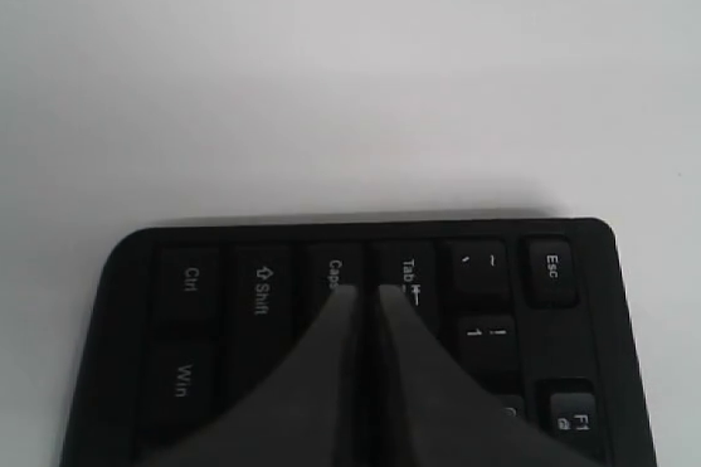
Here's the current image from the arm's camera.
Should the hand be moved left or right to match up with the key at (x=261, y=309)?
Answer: Left.
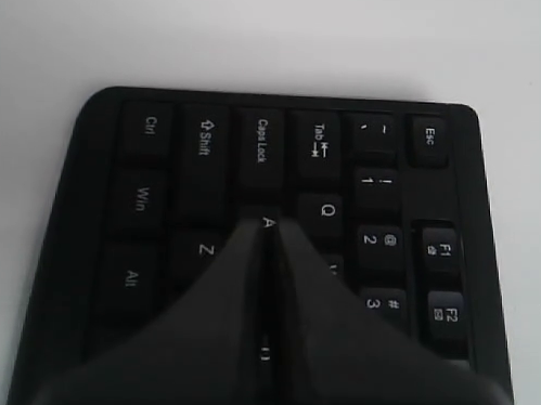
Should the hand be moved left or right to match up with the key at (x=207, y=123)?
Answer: Left.
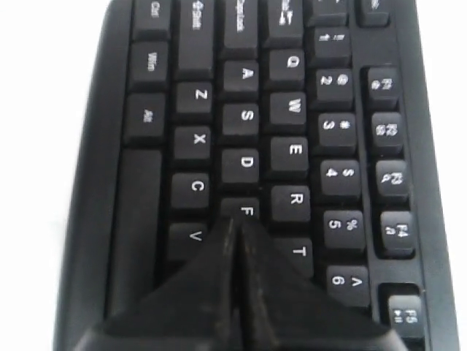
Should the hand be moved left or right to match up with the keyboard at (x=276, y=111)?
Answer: Right.
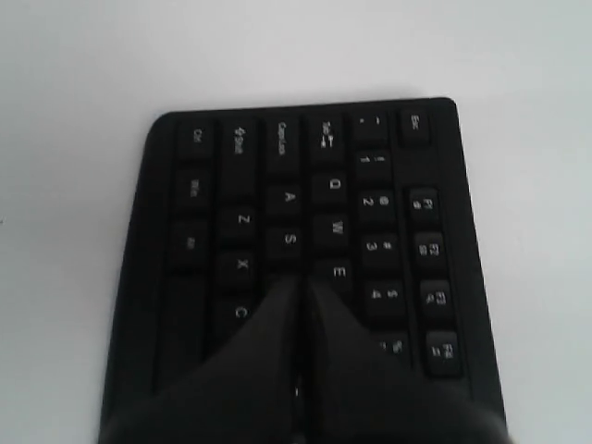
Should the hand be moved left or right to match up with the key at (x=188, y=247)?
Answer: Left.
